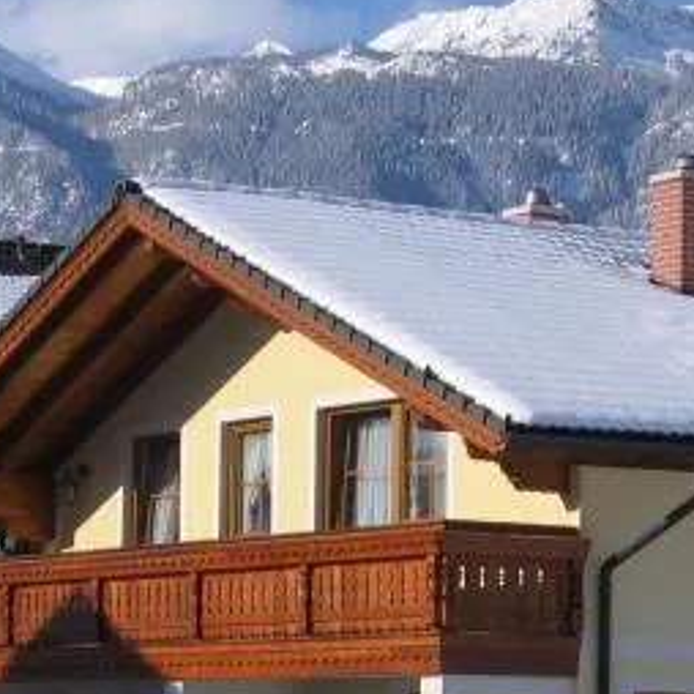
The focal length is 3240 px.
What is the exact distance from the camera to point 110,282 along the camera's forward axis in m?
30.1

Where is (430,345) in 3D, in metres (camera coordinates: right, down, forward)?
(0.66, -0.01, 25.66)

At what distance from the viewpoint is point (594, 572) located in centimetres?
2583

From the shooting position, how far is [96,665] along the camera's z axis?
29.6 metres

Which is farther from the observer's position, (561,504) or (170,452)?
(170,452)

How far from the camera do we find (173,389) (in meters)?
31.5

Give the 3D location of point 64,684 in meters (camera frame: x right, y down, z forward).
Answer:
(-2.77, 3.30, 31.63)

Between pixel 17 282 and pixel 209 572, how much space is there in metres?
21.2

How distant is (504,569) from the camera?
83.1 feet

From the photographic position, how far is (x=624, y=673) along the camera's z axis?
2599 cm

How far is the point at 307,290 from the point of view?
26873mm

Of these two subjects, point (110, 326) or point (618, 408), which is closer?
point (618, 408)

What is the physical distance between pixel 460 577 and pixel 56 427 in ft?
27.9

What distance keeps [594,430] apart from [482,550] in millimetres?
1306

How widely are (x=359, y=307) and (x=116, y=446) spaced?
655 centimetres

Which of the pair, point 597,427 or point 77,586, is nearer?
point 597,427

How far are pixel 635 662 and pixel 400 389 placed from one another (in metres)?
2.98

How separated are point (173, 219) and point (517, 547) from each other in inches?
204

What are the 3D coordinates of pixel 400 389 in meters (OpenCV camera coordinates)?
(0.42, 0.33, 25.48)

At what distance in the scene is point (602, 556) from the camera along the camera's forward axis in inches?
1018

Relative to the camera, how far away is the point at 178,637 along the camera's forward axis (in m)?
28.3
